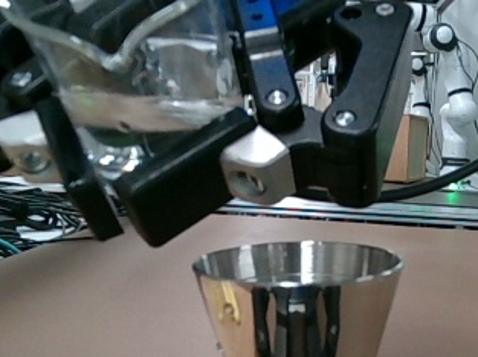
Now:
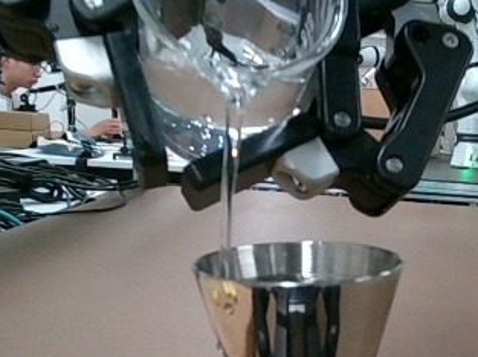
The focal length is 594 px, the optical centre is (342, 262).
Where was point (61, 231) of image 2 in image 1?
[58, 258]
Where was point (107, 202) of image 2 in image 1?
hidden
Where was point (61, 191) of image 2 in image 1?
[56, 218]
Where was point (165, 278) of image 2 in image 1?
[164, 302]
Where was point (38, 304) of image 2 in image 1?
[44, 329]
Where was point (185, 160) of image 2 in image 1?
moved
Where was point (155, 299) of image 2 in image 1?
[155, 323]
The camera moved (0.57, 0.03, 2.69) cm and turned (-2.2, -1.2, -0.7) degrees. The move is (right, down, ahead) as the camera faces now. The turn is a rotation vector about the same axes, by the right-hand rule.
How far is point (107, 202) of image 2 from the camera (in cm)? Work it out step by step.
In image 1: hidden, so can't triangulate
Depth by eye ≈ 108.0 cm
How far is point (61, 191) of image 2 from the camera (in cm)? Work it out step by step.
In image 1: (56, 218)
Lens distortion: small
With the camera's turn undone = (56, 218) rotated by (2.2, 1.2, 0.7) degrees = (71, 192)
Disparity in x = 71 - 61 = 10 px
Pixels from centre = 71 - 342 = -271 px
Depth = (focal length · move right - pixels from centre · move ahead) / disparity = (594 · 0.57 - (-271) · 2.69) / 10 = (338.58 - (-728.99)) / 10 = 1067.57 / 10 = 106.8 cm
